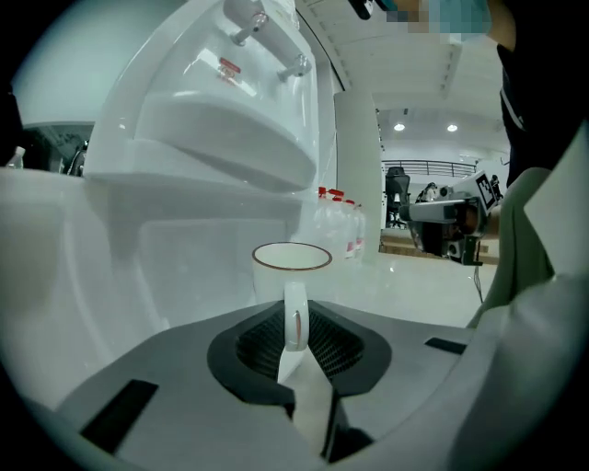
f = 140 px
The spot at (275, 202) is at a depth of 8.7 inches.
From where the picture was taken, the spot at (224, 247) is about 12.8 inches away.
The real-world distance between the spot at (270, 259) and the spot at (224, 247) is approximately 9.7 inches.
